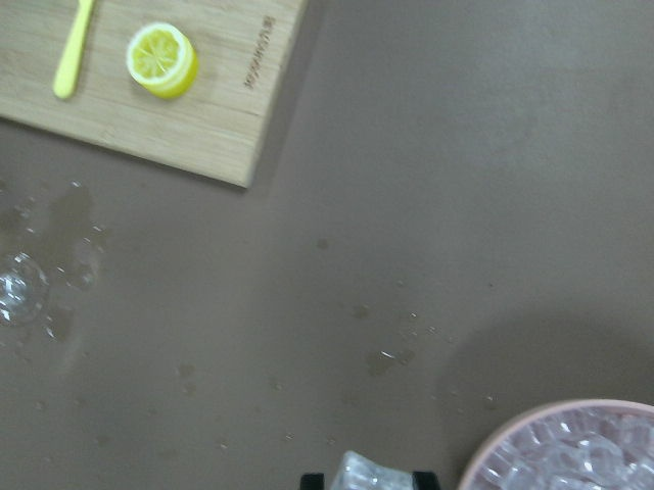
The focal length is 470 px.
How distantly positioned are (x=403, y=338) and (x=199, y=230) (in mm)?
210

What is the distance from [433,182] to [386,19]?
15.8 cm

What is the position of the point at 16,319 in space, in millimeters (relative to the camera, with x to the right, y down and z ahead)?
(-307, 75, 464)

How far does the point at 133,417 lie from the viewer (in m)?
0.434

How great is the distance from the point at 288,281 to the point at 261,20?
0.793 feet

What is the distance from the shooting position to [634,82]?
39.3 cm

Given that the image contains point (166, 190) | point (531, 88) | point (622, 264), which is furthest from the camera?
point (166, 190)

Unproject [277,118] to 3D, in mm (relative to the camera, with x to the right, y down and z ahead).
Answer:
(-47, -116, 441)

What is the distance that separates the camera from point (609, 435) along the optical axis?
313mm

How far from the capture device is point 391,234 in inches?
16.25

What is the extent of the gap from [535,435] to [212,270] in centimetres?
29.4

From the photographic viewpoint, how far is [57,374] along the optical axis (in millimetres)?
451

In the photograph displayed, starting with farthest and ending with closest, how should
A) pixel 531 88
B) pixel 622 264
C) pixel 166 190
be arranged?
pixel 166 190 > pixel 531 88 > pixel 622 264

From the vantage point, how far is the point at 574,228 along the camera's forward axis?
1.275 feet

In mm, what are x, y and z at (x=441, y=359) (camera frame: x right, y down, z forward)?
(95, 97, 395)

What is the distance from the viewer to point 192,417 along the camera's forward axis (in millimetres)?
425

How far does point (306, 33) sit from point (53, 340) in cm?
38.1

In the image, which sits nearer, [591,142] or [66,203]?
[591,142]

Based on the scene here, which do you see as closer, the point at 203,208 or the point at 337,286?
the point at 337,286

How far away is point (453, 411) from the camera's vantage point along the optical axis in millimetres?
389

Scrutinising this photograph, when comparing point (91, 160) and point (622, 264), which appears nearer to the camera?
point (622, 264)

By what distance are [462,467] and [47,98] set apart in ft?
1.680

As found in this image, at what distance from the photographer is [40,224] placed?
18.56 inches
